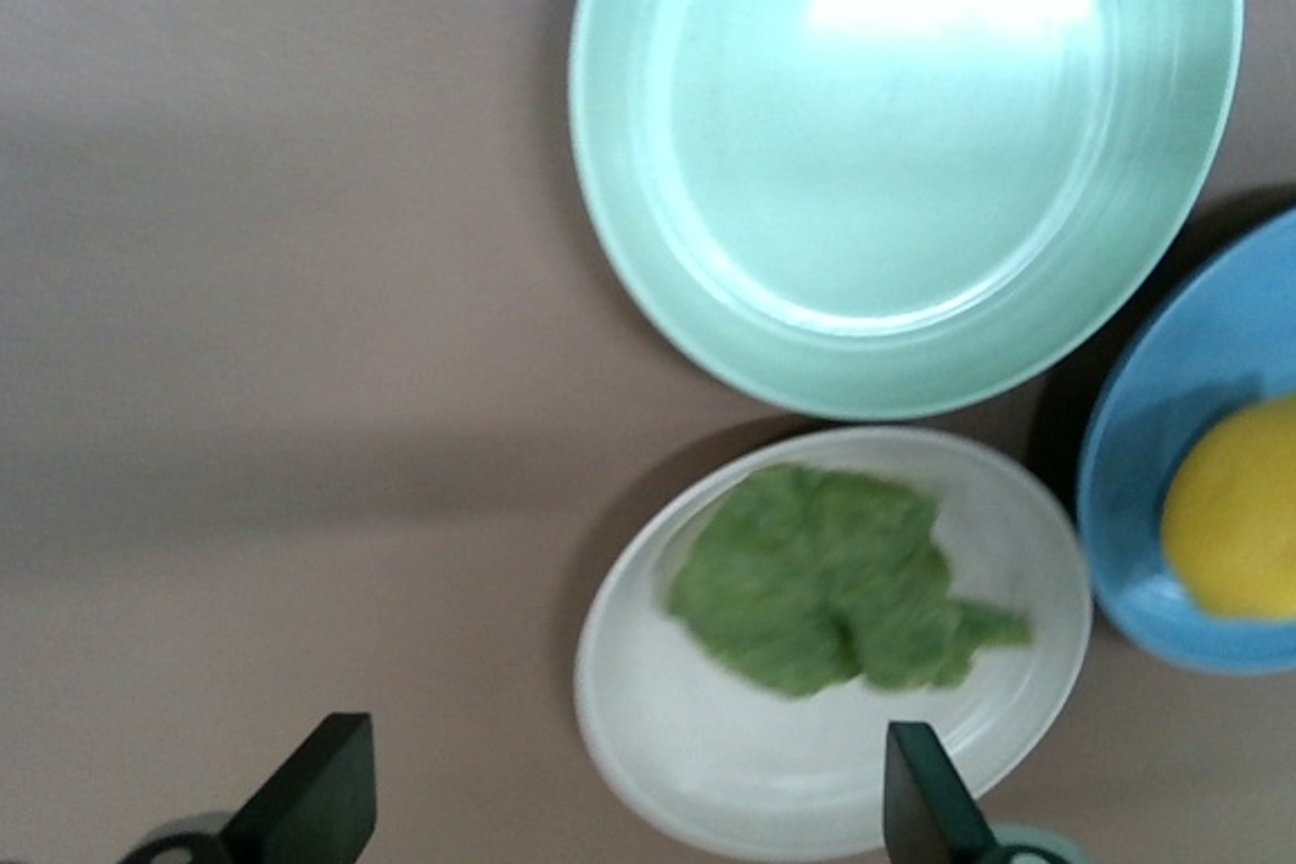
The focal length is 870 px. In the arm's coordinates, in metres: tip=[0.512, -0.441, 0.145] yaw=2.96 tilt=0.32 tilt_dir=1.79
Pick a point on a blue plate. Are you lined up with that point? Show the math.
Blue plate: at (1288, 312)
Where the gripper would land: (598, 451)
Error right in the image ≈ 0.253 m
Error up in the image ≈ 0.040 m
Image right, in the arm's axes = (cos(yaw), sin(yaw)) = (cos(2.96), sin(2.96)) = (-0.984, 0.181)
Image up, in the arm's axes = (-sin(yaw), cos(yaw)) = (-0.181, -0.984)
Move = error right · image right + error up · image up = 0.253 · (-0.984, 0.181) + 0.040 · (-0.181, -0.984) = (-0.256, 0.006) m
Target = tip + move = (0.512, -0.441) + (-0.256, 0.006) = (0.256, -0.435) m
Distance to move = √((-0.256)² + 0.006²) = 0.256 m
Lined up (within 0.02 m)? 0.256 ≥ 0.02, so no
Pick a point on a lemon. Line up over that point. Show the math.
Lemon: at (1276, 515)
Where the gripper would land: (598, 451)
Error right in the image ≈ 0.226 m
Error up in the image ≈ -0.017 m
Image right, in the arm's axes = (cos(yaw), sin(yaw)) = (cos(2.96), sin(2.96)) = (-0.984, 0.181)
Image up, in the arm's axes = (-sin(yaw), cos(yaw)) = (-0.181, -0.984)
Move = error right · image right + error up · image up = 0.226 · (-0.984, 0.181) + (-0.017) · (-0.181, -0.984) = (-0.219, 0.058) m
Target = tip + move = (0.512, -0.441) + (-0.219, 0.058) = (0.293, -0.383) m
Distance to move = √((-0.219)² + 0.058²) = 0.227 m
Lined up before the move (within 0.02 m)? 0.227 ≥ 0.02, so no
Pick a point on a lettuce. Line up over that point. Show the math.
Lettuce: at (815, 583)
Where the gripper would land: (598, 451)
Error right in the image ≈ 0.075 m
Error up in the image ≈ -0.049 m
Image right, in the arm's axes = (cos(yaw), sin(yaw)) = (cos(2.96), sin(2.96)) = (-0.984, 0.181)
Image up, in the arm's axes = (-sin(yaw), cos(yaw)) = (-0.181, -0.984)
Move = error right · image right + error up · image up = 0.075 · (-0.984, 0.181) + (-0.049) · (-0.181, -0.984) = (-0.065, 0.062) m
Target = tip + move = (0.512, -0.441) + (-0.065, 0.062) = (0.447, -0.379) m
Distance to move = √((-0.065)² + 0.062²) = 0.090 m
Lined up before the move (within 0.02 m)? 0.090 ≥ 0.02, so no
